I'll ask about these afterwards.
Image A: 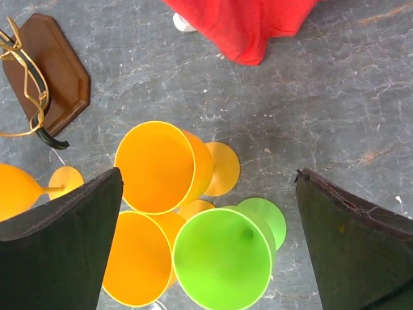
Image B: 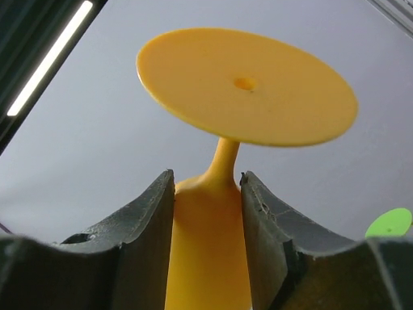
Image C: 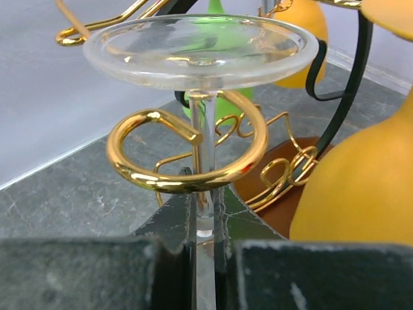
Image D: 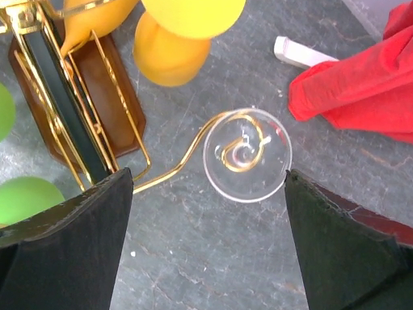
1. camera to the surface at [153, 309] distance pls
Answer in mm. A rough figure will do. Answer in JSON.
{"value_mm": 470}
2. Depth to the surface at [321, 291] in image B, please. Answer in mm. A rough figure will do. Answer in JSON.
{"value_mm": 52}
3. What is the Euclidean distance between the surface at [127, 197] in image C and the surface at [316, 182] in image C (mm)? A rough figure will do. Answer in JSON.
{"value_mm": 304}
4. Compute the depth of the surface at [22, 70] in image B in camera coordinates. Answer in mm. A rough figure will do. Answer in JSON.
{"value_mm": 2181}
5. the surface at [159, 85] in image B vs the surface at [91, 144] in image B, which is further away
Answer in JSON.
{"value": "surface at [91, 144] in image B"}
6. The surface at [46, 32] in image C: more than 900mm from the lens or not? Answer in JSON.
{"value": false}
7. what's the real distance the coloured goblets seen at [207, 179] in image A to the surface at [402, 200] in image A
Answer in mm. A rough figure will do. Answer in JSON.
{"value_mm": 229}
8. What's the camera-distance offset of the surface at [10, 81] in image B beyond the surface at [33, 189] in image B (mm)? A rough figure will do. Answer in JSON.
{"value_mm": 1368}
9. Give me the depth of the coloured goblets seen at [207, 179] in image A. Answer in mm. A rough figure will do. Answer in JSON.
{"value_mm": 312}
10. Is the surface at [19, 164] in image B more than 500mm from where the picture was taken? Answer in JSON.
{"value": true}
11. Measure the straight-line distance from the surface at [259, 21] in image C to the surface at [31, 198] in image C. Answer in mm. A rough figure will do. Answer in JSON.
{"value_mm": 466}
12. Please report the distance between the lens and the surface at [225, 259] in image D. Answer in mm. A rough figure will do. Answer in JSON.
{"value_mm": 495}
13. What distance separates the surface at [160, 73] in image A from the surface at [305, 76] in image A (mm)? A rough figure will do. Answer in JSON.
{"value_mm": 211}
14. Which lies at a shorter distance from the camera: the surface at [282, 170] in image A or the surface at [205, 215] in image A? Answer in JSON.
{"value": "surface at [205, 215] in image A"}
